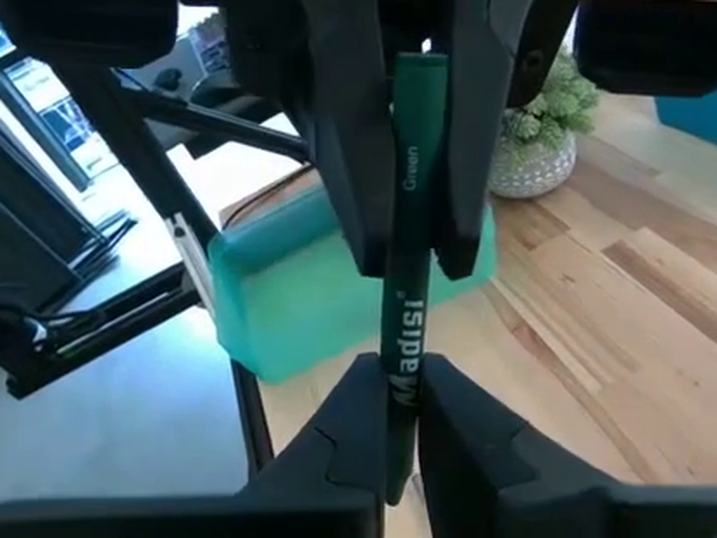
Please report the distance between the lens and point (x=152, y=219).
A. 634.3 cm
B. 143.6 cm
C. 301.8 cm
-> C.
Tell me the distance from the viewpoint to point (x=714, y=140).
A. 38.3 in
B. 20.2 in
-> B.
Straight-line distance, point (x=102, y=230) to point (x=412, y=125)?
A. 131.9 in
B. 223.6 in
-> A.
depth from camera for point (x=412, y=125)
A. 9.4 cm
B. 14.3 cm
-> A.
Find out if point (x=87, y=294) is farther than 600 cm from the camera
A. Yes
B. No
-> B.
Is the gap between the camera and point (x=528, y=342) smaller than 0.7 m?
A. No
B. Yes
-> B.
